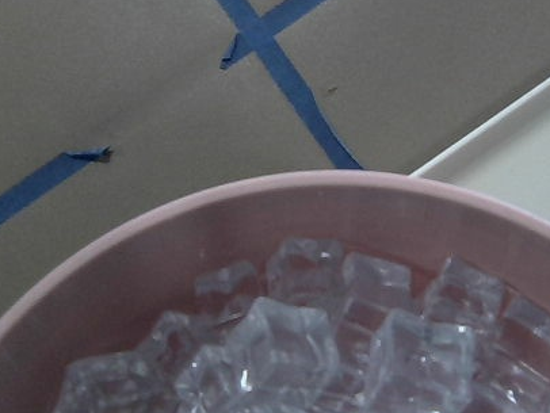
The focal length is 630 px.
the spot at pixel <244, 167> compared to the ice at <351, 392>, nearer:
the ice at <351, 392>
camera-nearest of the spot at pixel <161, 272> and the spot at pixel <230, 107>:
the spot at pixel <161, 272>
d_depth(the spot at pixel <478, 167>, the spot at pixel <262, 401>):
5.8 cm
